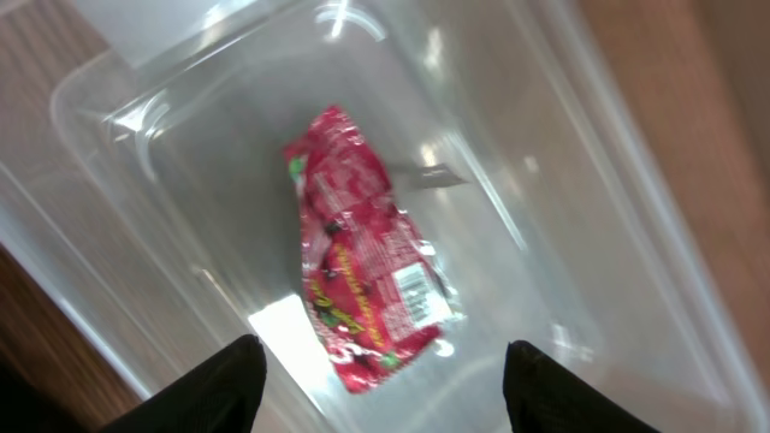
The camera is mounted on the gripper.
range to the red wrapper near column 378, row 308 - 7.7 inches
